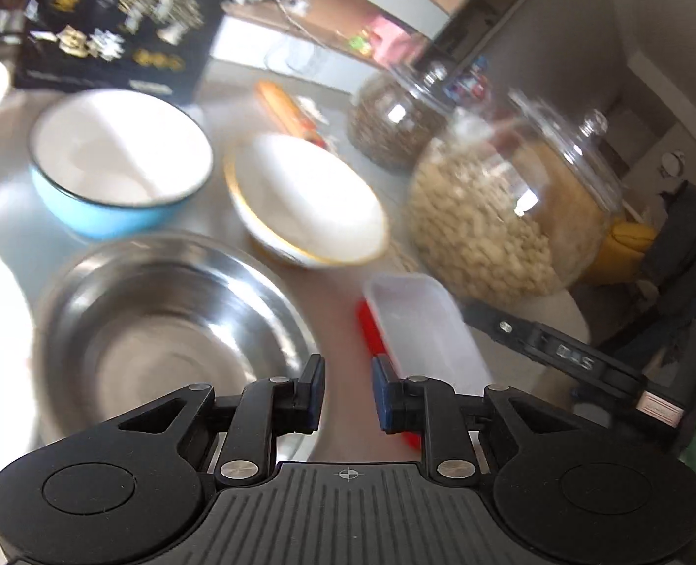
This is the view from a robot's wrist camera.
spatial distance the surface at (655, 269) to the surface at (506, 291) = 44.6 in
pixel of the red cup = no red cup in this image
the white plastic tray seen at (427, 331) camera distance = 15.1 in
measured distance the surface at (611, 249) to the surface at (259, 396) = 59.7 in
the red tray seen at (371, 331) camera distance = 12.5 in
